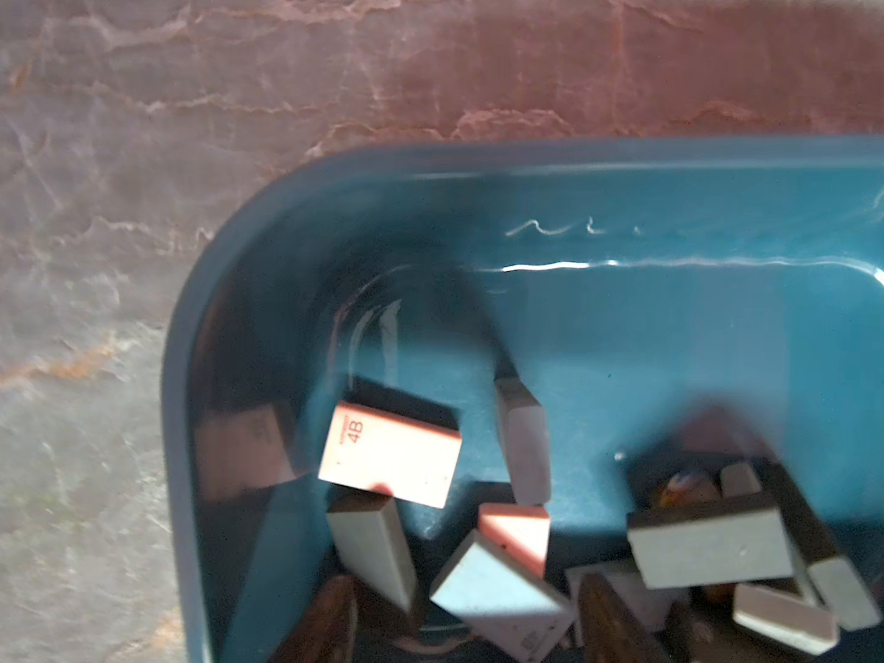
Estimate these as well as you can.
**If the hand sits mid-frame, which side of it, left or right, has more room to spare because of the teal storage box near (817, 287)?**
left

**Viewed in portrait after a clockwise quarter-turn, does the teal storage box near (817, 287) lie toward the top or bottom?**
bottom

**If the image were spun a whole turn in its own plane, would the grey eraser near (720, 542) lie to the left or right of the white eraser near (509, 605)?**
right

